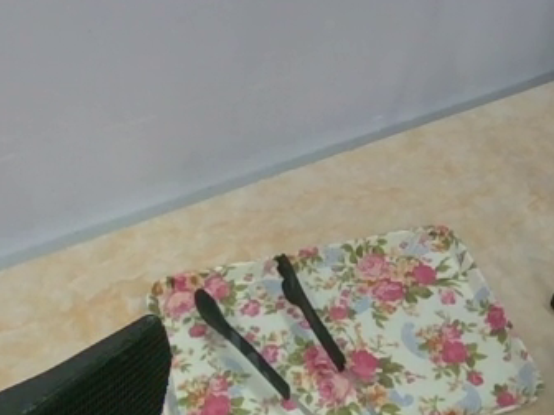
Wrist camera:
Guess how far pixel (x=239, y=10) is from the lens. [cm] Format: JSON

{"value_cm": 68.3}

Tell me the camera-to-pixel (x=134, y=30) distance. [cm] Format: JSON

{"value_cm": 64.7}

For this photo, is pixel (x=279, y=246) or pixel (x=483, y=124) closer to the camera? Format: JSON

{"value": "pixel (x=279, y=246)"}

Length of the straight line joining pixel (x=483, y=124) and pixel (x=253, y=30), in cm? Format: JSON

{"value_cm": 31.4}

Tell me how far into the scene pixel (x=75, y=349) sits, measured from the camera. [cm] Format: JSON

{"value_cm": 61.4}

